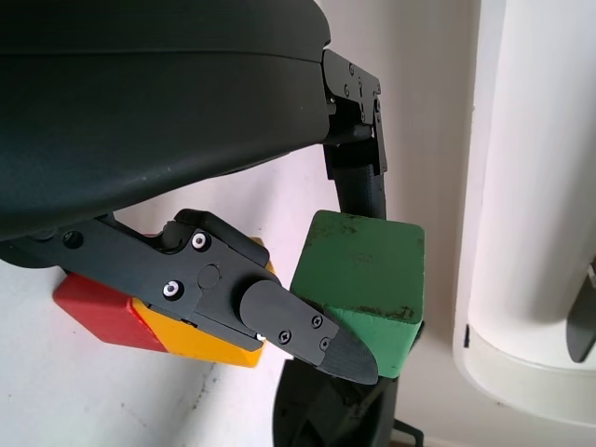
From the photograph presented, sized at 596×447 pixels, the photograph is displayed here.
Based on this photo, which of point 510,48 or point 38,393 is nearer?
point 38,393

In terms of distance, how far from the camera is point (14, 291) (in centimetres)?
15.0

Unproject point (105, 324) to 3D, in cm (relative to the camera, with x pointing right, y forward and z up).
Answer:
(-9.1, 17.2, -4.9)

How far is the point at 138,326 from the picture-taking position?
0.542 feet

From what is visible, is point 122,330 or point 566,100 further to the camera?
point 566,100

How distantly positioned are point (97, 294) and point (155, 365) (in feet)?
0.302

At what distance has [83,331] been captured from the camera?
0.182 m

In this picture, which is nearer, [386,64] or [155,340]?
[155,340]

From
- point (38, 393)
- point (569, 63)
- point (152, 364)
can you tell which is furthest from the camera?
point (569, 63)

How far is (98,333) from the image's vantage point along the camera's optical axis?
7.21 inches

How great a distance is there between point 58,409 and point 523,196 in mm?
601

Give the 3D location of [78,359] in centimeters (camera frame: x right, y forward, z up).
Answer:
(-10.9, 18.1, -7.0)

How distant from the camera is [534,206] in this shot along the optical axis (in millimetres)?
551

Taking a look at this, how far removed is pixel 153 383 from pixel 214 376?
2.94 inches

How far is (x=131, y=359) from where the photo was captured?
0.213 meters

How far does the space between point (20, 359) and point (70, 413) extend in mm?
43

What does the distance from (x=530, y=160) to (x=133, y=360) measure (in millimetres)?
540

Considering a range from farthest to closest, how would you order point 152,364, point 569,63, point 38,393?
point 569,63 → point 152,364 → point 38,393

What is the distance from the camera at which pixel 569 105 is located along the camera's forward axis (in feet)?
1.472

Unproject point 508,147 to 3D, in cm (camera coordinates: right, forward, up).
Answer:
(29.3, 50.2, 10.1)

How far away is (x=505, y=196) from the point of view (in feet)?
1.816

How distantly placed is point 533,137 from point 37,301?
560mm

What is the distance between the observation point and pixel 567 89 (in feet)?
1.437
